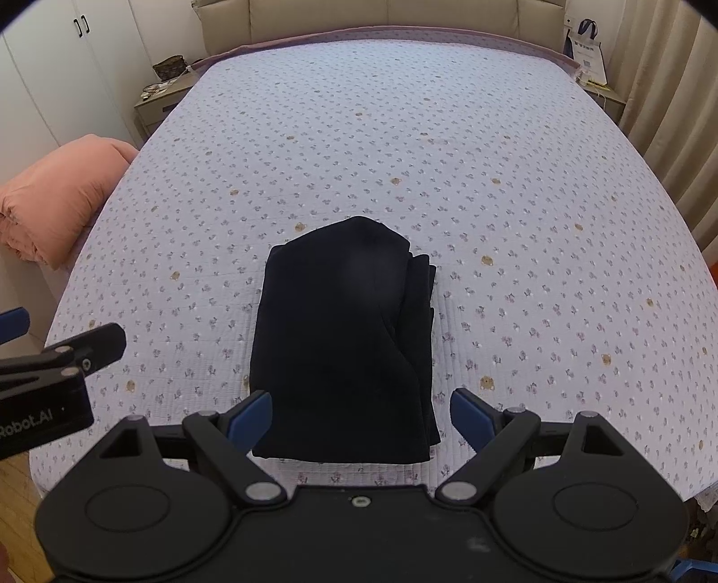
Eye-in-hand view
[request] Is there a folded dark navy garment in this image? Reply YES or NO.
[reply] YES
[request] What is the direct line distance between the spot at pixel (x=384, y=40) and the pale lilac quilted spread at (x=493, y=157)? Reply in plain English.
[reply] ~99.1 centimeters
